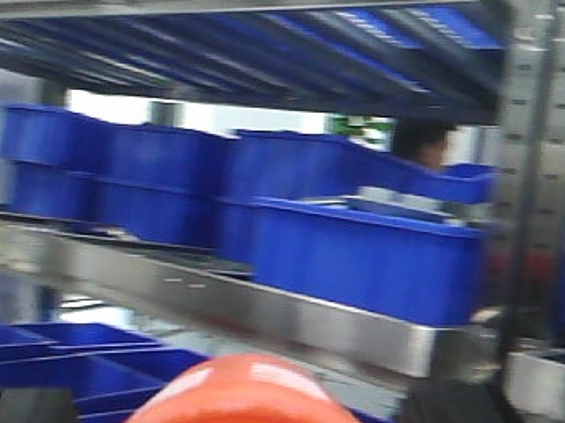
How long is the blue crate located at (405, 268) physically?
38.0 centimetres

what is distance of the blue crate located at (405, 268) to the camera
124.7 centimetres

